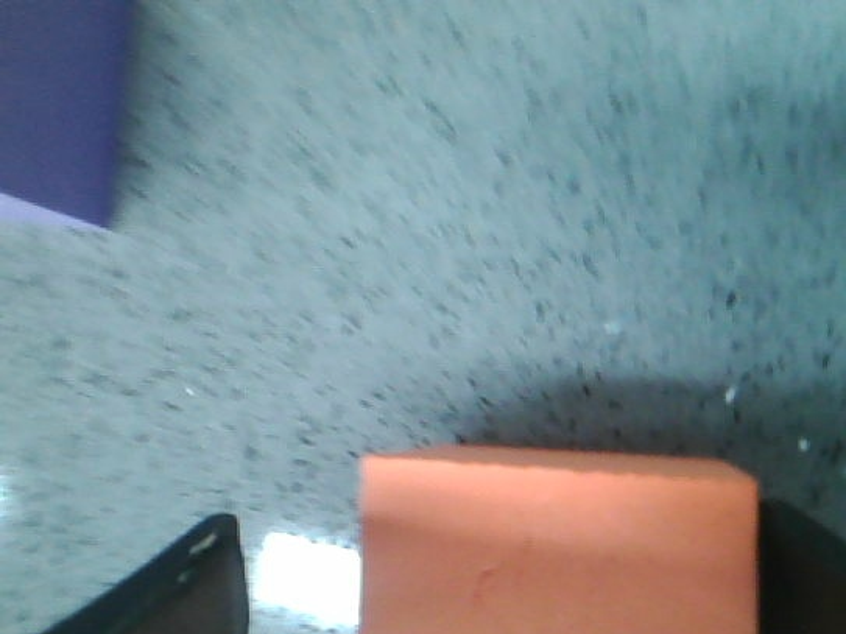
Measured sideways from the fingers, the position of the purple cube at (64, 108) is 10.0 cm left.
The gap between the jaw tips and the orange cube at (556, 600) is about 0.9 cm.
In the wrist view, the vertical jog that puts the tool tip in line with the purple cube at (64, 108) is 6.2 cm up.
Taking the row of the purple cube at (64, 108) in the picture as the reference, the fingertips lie below it.
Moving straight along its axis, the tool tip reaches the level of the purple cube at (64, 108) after 8.3 cm.
